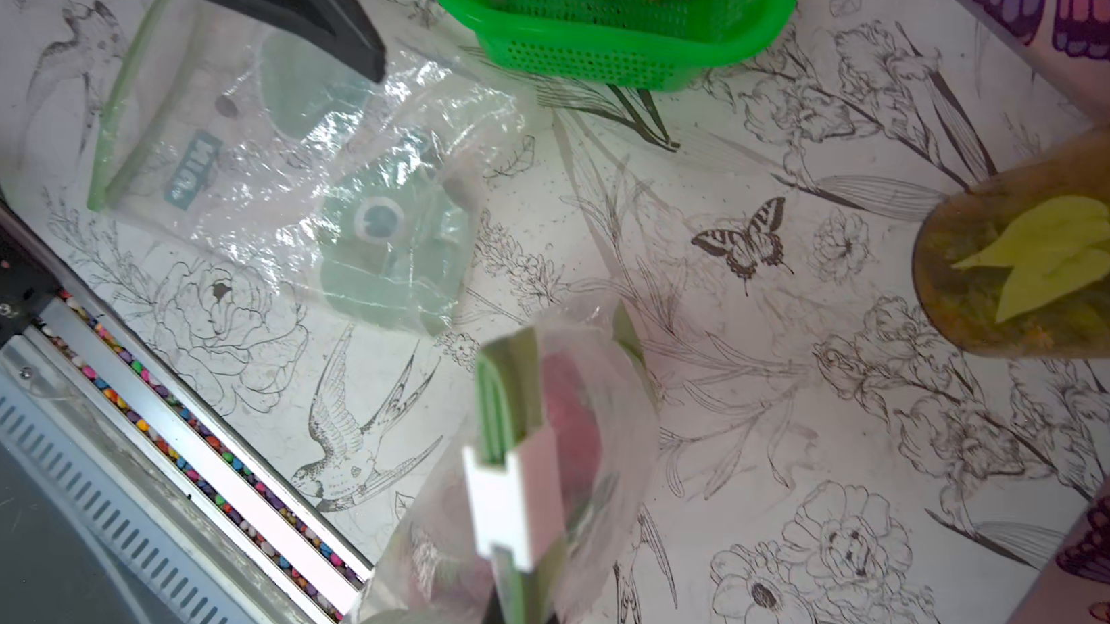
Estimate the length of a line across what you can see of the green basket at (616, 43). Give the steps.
Physical size ≈ 22.8 cm
Edge pixels: (457, 19), (787, 19)
Size in the image = 787 − 457 = 330 px
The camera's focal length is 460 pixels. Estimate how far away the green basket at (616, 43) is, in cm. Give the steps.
Distance from the camera = focal length × physical size ÷ size in the image = 460 × 22.8 ÷ 330 = 31.8 cm
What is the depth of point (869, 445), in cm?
39.3
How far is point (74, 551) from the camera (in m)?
0.375
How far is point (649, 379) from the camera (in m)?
0.393
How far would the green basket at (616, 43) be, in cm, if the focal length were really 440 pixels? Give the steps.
Distance from the camera = focal length × physical size ÷ size in the image = 440 × 22.8 ÷ 330 = 30.4 cm
